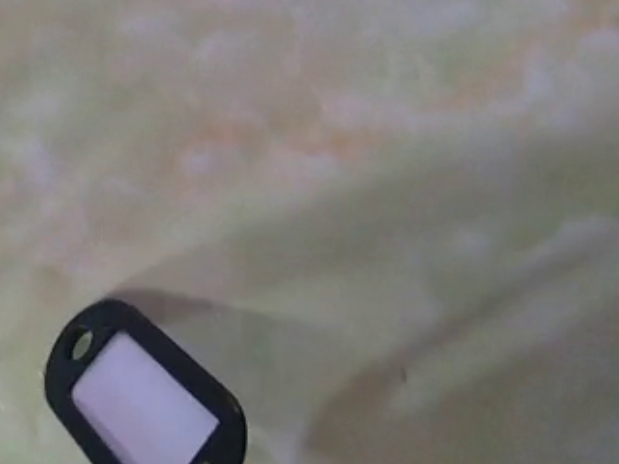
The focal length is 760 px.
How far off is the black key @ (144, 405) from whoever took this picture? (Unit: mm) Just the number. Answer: 121
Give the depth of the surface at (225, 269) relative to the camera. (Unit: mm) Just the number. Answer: 128
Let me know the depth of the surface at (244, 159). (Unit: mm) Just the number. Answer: 129
